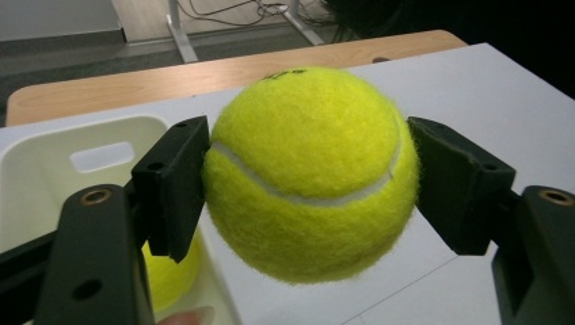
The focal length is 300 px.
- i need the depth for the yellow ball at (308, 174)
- About 2.4 in.
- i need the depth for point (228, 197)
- About 2.7 in.
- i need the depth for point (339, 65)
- About 20.2 in.
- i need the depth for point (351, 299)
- About 9.5 in.
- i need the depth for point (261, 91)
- About 2.8 in.
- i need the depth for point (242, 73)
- About 18.0 in.
